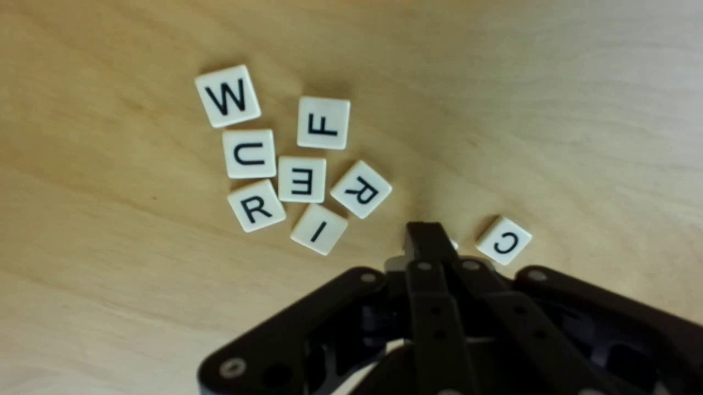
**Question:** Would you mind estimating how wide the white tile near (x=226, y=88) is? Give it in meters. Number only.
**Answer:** 0.019

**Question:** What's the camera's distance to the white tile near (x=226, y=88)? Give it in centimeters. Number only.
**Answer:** 14.3

